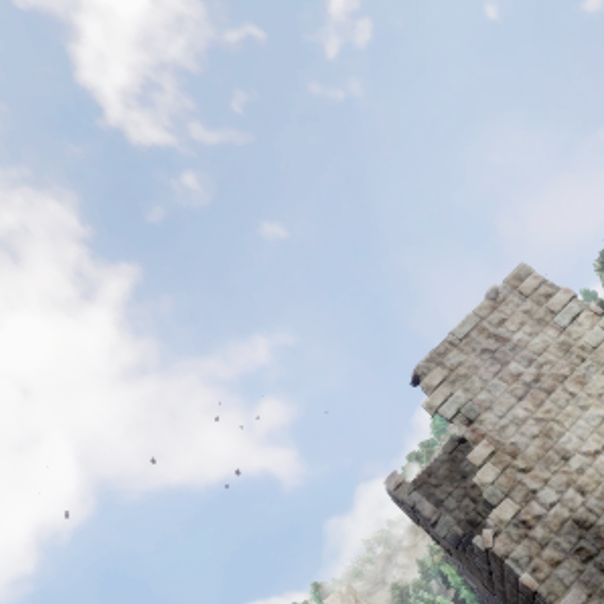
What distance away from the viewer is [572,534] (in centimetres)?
1197

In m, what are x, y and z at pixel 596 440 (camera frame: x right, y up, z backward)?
(6.35, -2.99, -12.87)

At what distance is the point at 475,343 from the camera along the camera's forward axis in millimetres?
15088

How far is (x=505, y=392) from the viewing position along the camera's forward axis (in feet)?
46.4

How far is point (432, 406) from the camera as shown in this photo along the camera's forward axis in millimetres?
14429

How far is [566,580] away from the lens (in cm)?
1152

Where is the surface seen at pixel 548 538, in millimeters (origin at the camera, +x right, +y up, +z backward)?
(4999, -4794, -12070)

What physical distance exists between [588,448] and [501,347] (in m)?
3.15

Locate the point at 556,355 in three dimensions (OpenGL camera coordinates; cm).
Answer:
(595, -127, -1427)

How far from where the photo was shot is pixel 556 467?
12.8 metres

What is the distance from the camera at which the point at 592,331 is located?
14291mm

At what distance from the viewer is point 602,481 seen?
1236cm

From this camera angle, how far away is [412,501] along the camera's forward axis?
1713 centimetres
